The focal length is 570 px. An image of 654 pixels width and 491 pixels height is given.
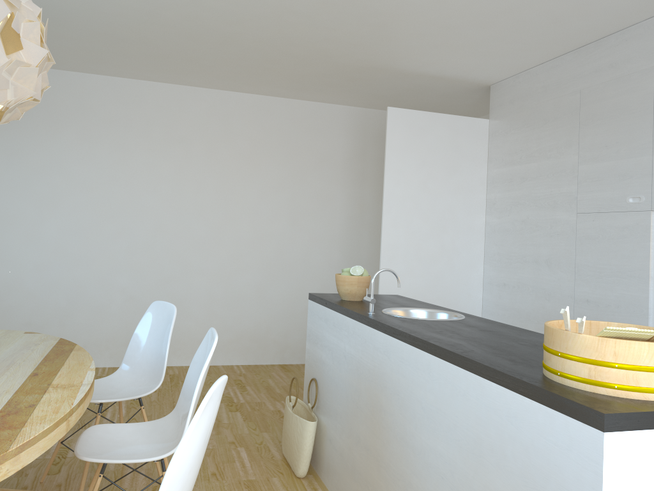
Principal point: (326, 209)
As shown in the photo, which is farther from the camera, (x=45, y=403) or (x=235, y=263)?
(x=235, y=263)

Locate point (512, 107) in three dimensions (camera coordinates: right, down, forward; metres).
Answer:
(1.52, -0.83, 4.63)

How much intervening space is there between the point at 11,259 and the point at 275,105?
2.82 m

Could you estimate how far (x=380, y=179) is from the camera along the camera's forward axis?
6089mm

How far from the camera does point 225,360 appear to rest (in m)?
5.54

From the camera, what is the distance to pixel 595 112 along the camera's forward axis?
12.3 ft

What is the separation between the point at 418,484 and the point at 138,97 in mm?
4476

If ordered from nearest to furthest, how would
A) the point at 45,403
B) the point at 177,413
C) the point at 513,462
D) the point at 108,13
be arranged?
the point at 513,462 → the point at 45,403 → the point at 177,413 → the point at 108,13

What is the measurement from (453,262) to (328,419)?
2197 millimetres

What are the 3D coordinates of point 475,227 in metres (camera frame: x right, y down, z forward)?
(1.28, 0.15, 4.87)

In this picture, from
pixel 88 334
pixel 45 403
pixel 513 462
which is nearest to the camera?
pixel 513 462

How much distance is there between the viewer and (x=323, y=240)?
19.3ft

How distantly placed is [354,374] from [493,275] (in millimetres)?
2436

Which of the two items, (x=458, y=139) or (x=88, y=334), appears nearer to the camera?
(x=458, y=139)

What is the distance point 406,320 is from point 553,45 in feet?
8.12

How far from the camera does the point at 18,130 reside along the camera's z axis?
506 centimetres

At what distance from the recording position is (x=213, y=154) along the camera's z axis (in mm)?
5570

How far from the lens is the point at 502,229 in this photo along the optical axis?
4.65 metres

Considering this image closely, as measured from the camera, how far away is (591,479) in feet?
4.07

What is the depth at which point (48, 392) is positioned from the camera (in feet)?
6.26

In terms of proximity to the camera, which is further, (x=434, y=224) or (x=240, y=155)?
(x=240, y=155)

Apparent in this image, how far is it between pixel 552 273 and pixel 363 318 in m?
2.05

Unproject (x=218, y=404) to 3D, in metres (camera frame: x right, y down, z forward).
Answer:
(-0.30, 0.53, 1.55)
